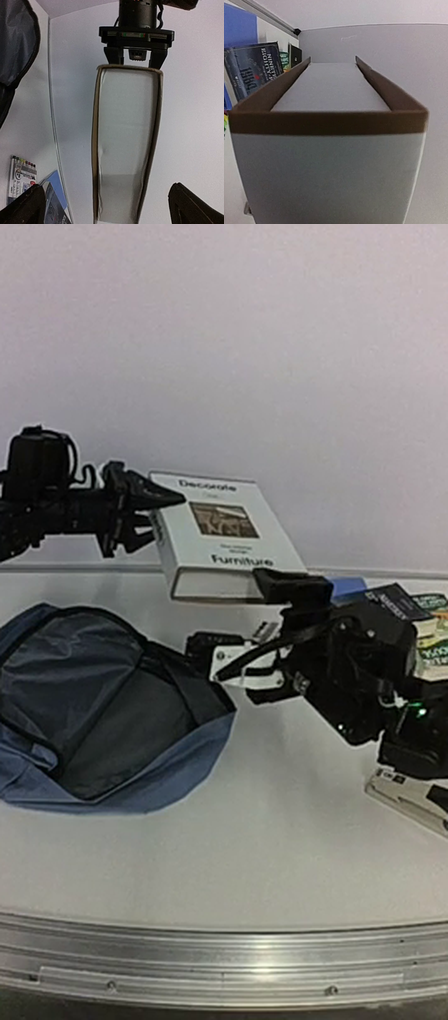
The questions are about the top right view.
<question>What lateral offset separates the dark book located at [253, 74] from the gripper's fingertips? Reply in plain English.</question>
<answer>Close to 176 millimetres to the left.</answer>
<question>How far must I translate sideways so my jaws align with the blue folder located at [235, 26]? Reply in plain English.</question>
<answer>Probably 220 millimetres to the left.</answer>
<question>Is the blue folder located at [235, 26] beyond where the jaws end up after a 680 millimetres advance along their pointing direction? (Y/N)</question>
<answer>N</answer>
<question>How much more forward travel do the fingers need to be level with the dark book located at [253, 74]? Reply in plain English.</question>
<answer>It's 353 millimetres.</answer>
